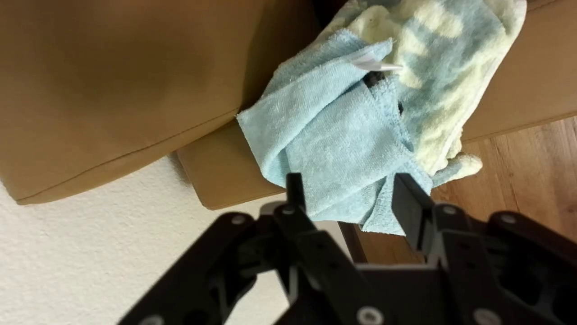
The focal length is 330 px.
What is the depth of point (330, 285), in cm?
8.0
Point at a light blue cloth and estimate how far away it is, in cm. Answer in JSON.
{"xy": [323, 130], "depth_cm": 28.6}
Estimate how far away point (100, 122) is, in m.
0.24
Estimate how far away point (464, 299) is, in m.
0.07
